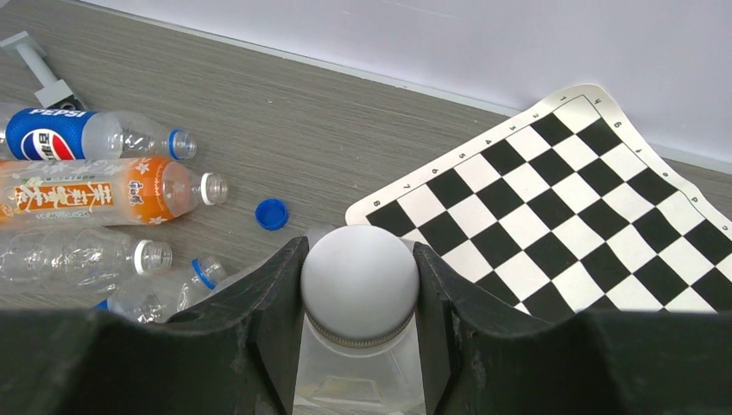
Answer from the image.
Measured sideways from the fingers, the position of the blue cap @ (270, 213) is 9.4 cm left.
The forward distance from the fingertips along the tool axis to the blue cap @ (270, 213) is 14.9 cm.
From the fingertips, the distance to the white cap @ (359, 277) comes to 2.9 cm.
